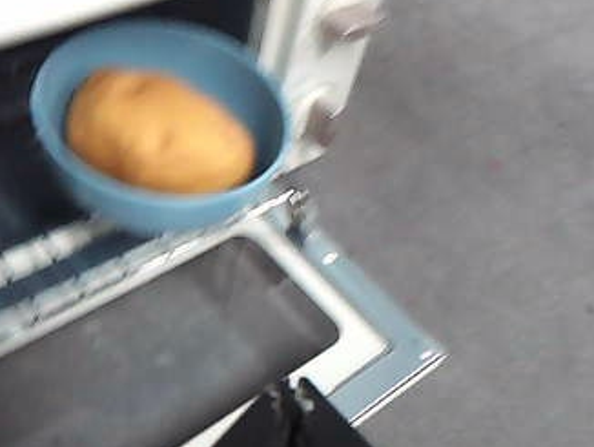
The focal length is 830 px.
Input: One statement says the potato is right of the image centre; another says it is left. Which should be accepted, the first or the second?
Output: the second
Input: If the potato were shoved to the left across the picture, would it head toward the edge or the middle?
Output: the edge
